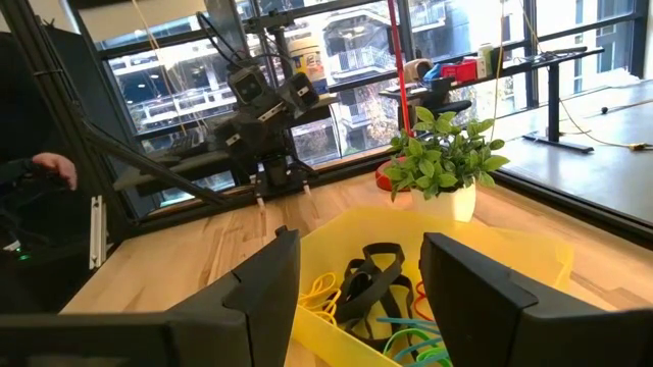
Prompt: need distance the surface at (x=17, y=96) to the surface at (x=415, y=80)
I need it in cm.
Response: 293.2 centimetres.

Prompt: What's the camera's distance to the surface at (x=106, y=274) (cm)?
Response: 57.9 centimetres.

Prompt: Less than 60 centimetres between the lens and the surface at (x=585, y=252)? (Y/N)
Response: Y.

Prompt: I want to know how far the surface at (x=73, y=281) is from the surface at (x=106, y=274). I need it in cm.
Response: 23.6 centimetres.

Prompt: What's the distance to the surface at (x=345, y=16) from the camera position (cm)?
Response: 292.4 centimetres.

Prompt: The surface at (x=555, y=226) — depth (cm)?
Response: 42.4 centimetres.

